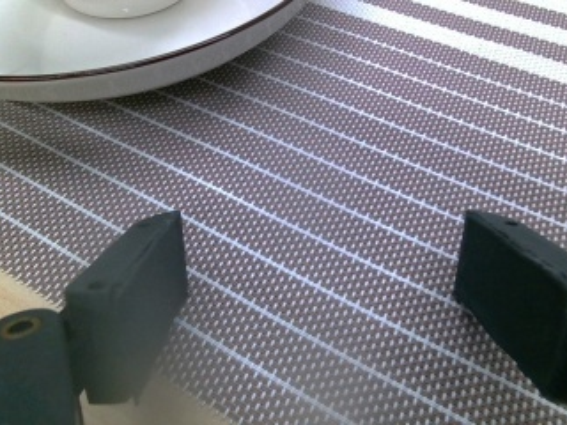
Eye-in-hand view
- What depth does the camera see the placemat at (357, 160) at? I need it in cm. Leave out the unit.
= 12.5
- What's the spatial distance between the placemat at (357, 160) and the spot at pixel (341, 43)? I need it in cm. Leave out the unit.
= 5.9
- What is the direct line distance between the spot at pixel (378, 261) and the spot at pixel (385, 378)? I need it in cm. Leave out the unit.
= 3.1
